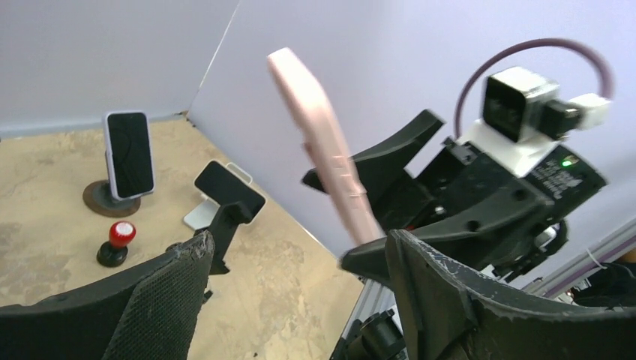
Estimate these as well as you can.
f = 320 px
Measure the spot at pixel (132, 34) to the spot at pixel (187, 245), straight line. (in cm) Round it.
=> 71 cm
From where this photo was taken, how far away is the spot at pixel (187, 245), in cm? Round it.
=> 12 cm
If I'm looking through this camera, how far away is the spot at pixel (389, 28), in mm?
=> 722 mm
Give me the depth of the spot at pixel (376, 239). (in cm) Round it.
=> 19 cm
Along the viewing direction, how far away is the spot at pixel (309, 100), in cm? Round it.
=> 13 cm
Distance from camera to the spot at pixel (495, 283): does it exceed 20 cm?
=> No
